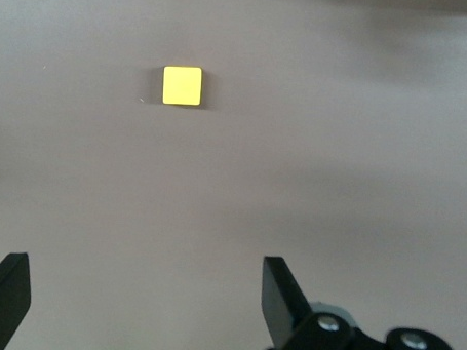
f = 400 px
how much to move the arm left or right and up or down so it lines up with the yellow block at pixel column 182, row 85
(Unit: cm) Right 2.3 centimeters; up 6.4 centimeters.
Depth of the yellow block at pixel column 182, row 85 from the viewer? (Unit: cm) Approx. 53.5 centimeters.
